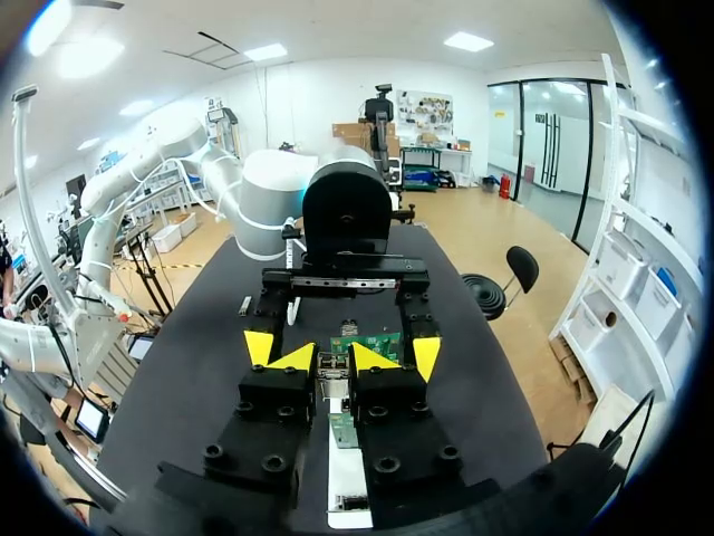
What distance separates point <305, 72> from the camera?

2.80 m

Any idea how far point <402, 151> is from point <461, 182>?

1.32 m

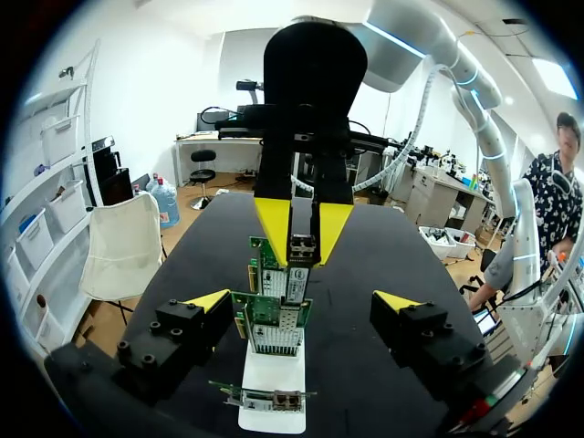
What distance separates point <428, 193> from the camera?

1.59 m

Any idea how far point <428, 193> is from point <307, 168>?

1.49 m

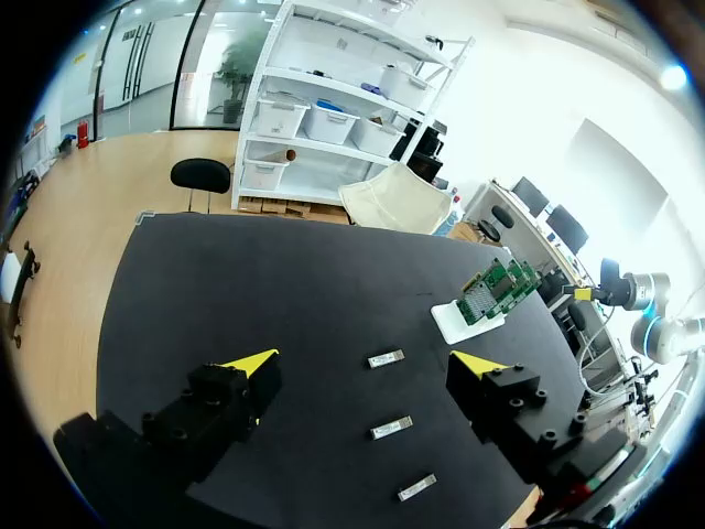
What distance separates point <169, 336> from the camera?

0.19 m

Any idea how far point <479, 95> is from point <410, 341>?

2.56 m

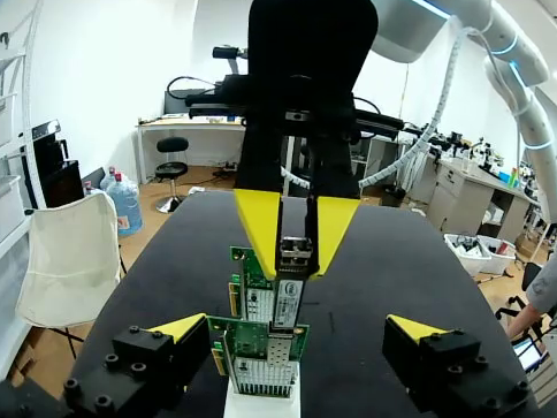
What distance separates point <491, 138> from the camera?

2.13 m

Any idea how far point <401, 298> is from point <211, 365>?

0.31 m

